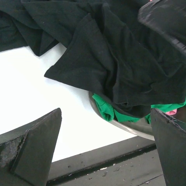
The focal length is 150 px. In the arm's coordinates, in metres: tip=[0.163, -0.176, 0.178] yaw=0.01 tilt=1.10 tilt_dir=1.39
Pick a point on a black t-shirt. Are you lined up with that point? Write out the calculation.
Black t-shirt: at (117, 66)
Where the gripper would land, going straight down: (76, 115)
Offset right in the picture: about 0.050 m
Offset up in the picture: about 0.078 m
Picture right, in the arm's axes = (cos(yaw), sin(yaw)) = (cos(0.01), sin(0.01)) = (1.000, 0.010)
Picture up, in the arm's axes = (-sin(yaw), cos(yaw)) = (-0.010, 1.000)
Move = offset right * picture right + offset up * picture up = 0.050 * (1.000, 0.010) + 0.078 * (-0.010, 1.000) = (0.049, 0.079) m
New position = tip + move = (0.163, -0.176) + (0.049, 0.079) = (0.212, -0.097) m
Length of the move = sqrt(0.049^2 + 0.079^2) = 0.093 m
Lined up (within 0.02 m)? 0.093 >= 0.02, so no
